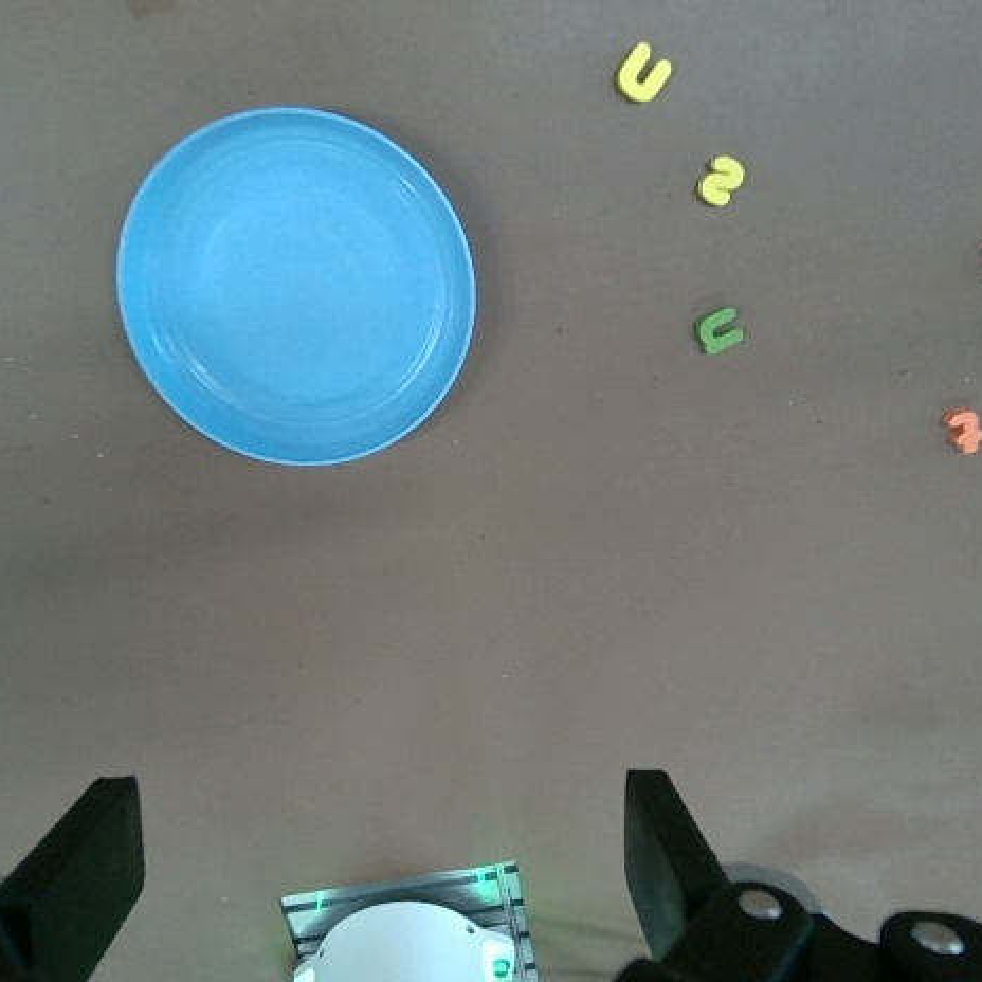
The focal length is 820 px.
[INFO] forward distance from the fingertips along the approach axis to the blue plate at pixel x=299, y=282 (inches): 12.6
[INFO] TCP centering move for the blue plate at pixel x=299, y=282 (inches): left by 2.8 and up by 5.9
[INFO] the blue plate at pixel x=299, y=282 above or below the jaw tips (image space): above
